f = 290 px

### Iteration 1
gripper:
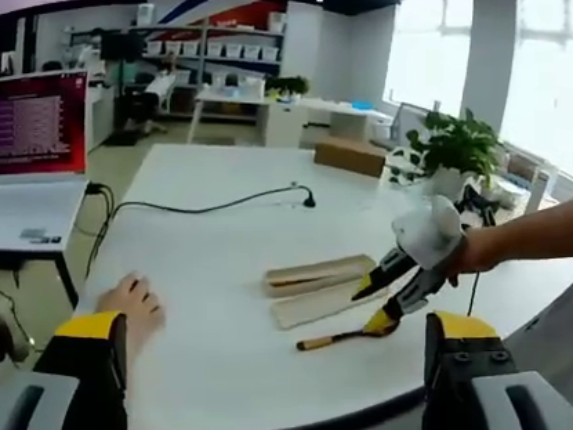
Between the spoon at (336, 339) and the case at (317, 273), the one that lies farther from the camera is the case.
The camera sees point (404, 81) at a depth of 389.7 cm.
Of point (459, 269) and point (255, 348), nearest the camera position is point (459, 269).

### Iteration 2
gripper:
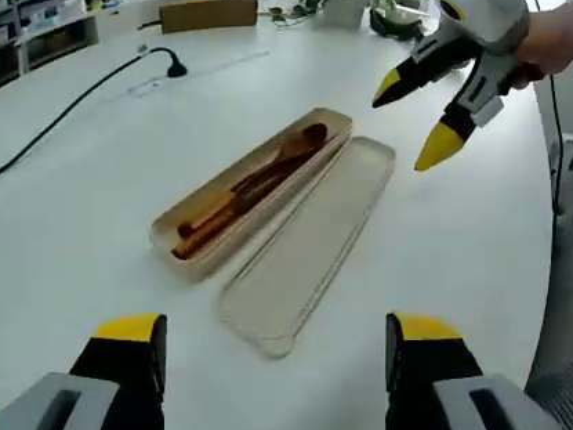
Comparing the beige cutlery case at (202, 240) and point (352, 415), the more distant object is the beige cutlery case at (202, 240).
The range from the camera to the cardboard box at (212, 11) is 68.9 cm.
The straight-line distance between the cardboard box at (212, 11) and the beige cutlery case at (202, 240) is 79.6 cm.

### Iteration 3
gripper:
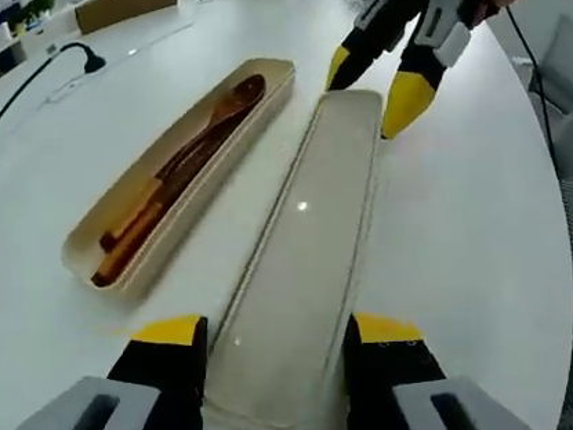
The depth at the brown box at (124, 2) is 54.5 cm.
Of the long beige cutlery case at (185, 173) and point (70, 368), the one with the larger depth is the long beige cutlery case at (185, 173).
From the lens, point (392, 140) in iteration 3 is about 20.6 cm away.
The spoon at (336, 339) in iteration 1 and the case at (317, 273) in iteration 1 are 16.8 cm apart.

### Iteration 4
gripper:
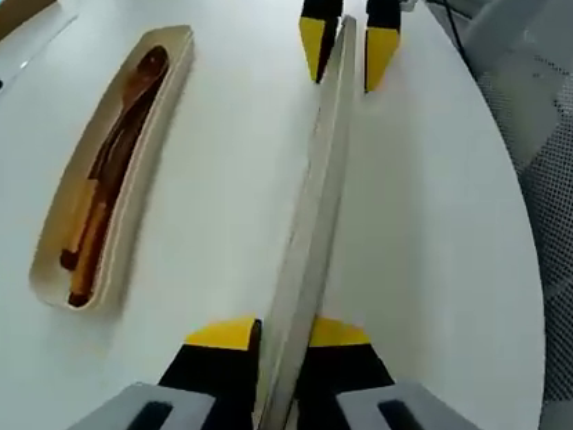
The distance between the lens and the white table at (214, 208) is 15.2 cm.
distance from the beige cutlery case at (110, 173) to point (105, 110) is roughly 5.4 cm
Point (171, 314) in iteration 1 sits 43.1 cm from the camera.

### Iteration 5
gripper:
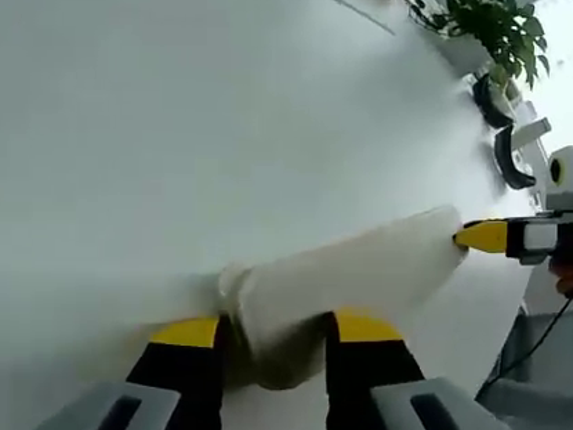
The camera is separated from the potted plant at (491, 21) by 54.7 cm.
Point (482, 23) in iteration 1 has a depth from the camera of 216.8 cm.
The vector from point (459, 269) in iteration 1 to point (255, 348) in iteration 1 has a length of 30.2 cm.
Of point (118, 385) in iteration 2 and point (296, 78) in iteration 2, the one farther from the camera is point (296, 78) in iteration 2.
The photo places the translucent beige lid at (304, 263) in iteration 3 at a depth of 13.4 cm.
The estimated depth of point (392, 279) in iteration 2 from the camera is 19.7 cm.
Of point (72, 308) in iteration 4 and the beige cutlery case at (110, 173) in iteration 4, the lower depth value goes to point (72, 308) in iteration 4.
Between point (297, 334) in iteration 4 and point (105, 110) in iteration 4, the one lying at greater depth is point (105, 110) in iteration 4.
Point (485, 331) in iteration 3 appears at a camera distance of 11.5 cm.
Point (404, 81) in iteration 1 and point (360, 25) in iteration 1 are 216.8 cm apart.
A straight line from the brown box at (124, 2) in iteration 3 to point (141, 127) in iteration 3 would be 66.4 cm long.
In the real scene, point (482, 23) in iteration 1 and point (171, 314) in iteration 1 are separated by 368.0 cm, point to point.
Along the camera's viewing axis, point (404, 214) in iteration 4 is 15.3 cm out.
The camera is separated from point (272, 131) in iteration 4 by 17.8 cm.
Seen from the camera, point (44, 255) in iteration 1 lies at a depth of 33.9 cm.
